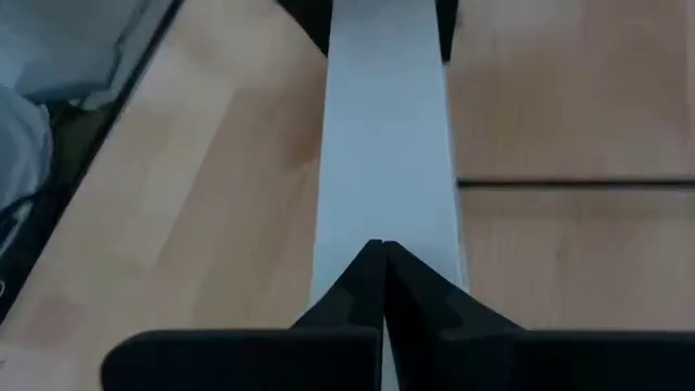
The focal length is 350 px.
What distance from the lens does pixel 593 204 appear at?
14.8 cm

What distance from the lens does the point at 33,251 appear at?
0.898ft

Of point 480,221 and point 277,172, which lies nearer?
point 480,221

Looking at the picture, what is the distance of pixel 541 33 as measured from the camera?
0.189 m

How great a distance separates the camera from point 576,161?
0.516ft

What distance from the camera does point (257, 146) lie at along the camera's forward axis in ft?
0.767

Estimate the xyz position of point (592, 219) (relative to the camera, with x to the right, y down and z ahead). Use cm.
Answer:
(10.1, 1.0, 14.6)

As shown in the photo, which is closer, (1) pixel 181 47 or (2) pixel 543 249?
(2) pixel 543 249

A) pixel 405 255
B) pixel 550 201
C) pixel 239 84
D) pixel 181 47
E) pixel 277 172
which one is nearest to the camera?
pixel 405 255

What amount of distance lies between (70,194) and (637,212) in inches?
15.00

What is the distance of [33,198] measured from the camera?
288mm

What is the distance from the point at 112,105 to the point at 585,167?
0.373m

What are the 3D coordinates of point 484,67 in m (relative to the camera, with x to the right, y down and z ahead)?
(0.075, -0.071, 0.194)

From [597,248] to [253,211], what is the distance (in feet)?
0.572

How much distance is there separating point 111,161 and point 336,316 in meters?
0.304

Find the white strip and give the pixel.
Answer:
(387,141)

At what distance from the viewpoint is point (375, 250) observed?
97 millimetres

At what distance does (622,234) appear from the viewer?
0.140m
